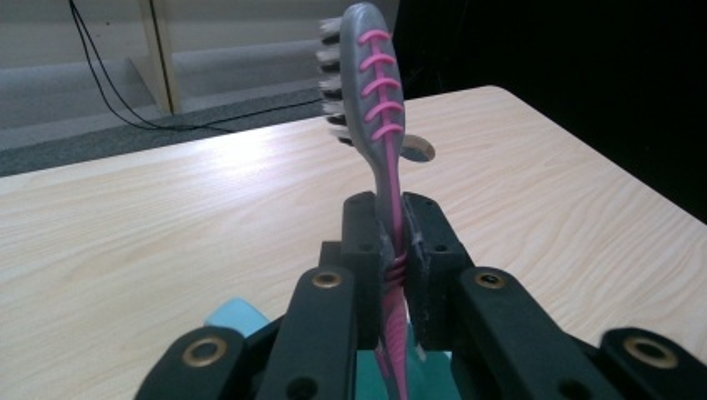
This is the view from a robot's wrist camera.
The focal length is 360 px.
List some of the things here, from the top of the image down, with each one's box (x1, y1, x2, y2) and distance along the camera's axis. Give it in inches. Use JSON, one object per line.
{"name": "black cable", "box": [68, 0, 322, 133], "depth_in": 41.3}
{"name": "light blue object", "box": [205, 298, 268, 337], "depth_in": 8.9}

